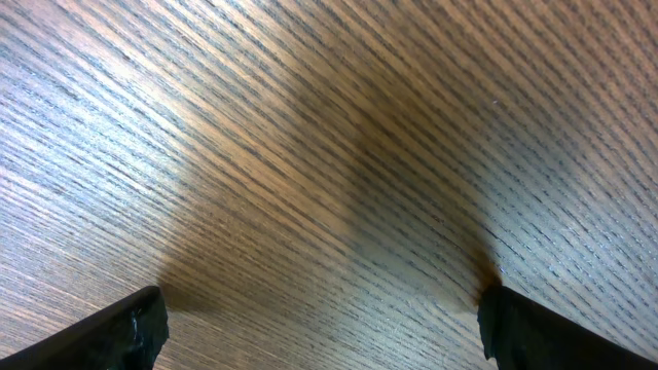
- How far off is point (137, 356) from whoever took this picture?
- 8.3 centimetres
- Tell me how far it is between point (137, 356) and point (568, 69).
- 12.2 centimetres
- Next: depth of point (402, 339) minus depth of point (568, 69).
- 3.5 centimetres
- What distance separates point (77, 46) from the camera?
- 7.1 centimetres
